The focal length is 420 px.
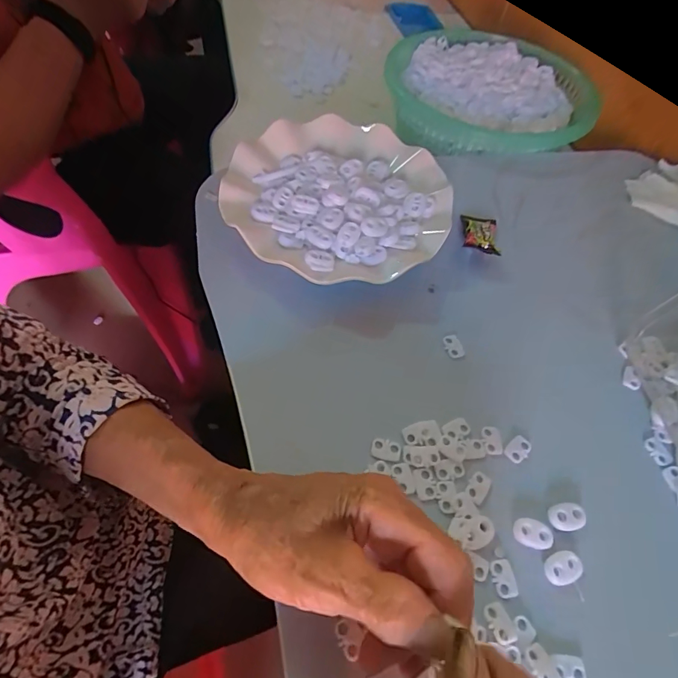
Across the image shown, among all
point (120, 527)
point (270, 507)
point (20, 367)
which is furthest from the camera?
point (120, 527)

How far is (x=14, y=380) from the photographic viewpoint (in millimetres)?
258

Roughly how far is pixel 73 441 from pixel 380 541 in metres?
0.188

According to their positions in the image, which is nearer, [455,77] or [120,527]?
[120,527]

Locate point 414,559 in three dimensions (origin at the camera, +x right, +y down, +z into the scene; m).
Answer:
(0.031, 0.091, 0.172)

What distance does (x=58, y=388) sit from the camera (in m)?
0.258

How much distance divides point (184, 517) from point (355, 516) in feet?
0.301

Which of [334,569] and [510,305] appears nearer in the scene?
[334,569]

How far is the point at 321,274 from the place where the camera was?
0.298m

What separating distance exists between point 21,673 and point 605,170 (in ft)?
1.988

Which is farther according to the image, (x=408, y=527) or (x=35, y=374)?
(x=35, y=374)

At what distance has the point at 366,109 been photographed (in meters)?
0.639

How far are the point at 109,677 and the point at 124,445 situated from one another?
20.2 cm

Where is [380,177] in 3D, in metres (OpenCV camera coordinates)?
(0.037, -0.141, 0.366)

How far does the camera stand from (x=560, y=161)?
1.406 ft

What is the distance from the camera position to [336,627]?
8.30 inches

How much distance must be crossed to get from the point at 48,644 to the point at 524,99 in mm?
614

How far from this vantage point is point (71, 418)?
0.248 m

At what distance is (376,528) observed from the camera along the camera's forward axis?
0.574ft

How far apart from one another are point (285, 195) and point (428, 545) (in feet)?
0.896

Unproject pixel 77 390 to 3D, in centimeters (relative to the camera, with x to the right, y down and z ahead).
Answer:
(-16.0, 3.1, 25.6)

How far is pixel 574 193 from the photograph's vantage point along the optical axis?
40.7cm

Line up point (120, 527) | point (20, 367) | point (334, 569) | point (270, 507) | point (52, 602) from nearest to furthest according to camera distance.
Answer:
point (334, 569), point (270, 507), point (52, 602), point (20, 367), point (120, 527)
